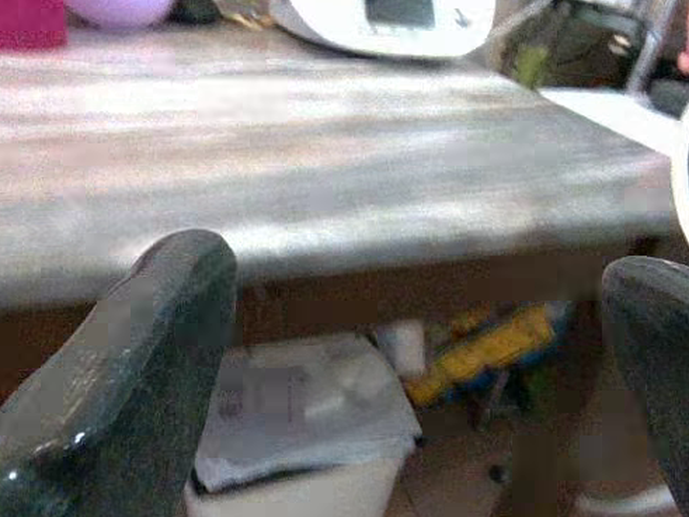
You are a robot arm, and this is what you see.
<question>Measure how far the spot at (355, 461) and the spot at (423, 200) are from each other. Report lengths in centimeters. Roughly is fine. Number only.</question>
<answer>53</answer>
<question>Checking: how far is the spot at (383, 156) from the spot at (11, 114), in centimeters? Roughly is fine. Number only.</question>
<answer>25</answer>
<question>please estimate depth for the spot at (150, 110)
Report lengths in centimeters. Roughly is fine. Number only.</question>
<answer>42</answer>
<question>What's the depth to the spot at (423, 200), in centimeters? Roughly is fine. Number only.</question>
<answer>35</answer>
<question>depth from camera for the spot at (355, 461)
Report lengths in centimeters. Roughly is fine. Number only.</question>
<answer>78</answer>
<question>If I'm looking through this camera, how far away is the spot at (11, 114), in centimeters? Roughly is fine. Number only.</question>
<answer>39</answer>
<question>Depth order question: does the spot at (383, 156) come after the spot at (643, 409) going away from the camera?</question>
<answer>yes</answer>
<question>What's the depth of the spot at (295, 141) in this frame, in centimeters? Roughly is fine. Number only.</question>
<answer>41</answer>
